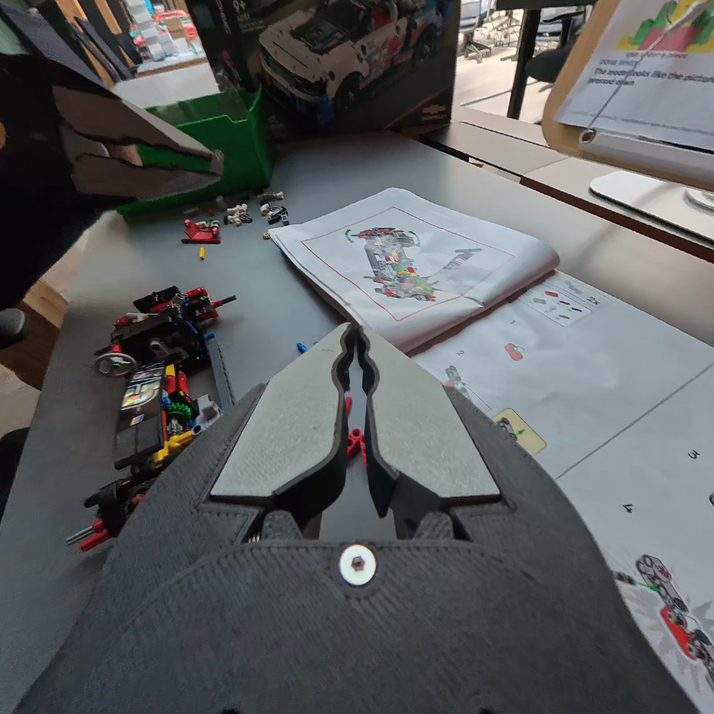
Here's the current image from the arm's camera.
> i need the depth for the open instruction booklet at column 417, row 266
Approx. 0.295 m.
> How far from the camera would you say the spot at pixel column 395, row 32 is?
Approx. 0.506 m.
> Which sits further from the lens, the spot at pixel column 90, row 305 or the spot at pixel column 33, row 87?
The spot at pixel column 90, row 305.
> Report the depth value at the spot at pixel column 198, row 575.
Approx. 0.048 m.
